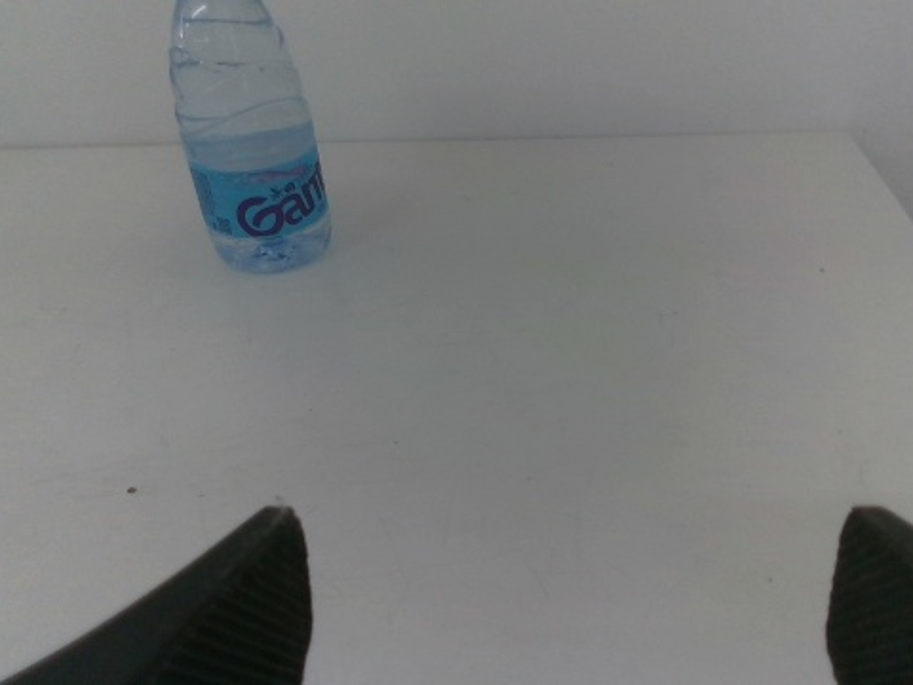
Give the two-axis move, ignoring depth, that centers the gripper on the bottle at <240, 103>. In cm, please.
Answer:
left by 14.8, up by 3.3
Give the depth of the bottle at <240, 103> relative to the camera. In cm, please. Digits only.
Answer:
42.5
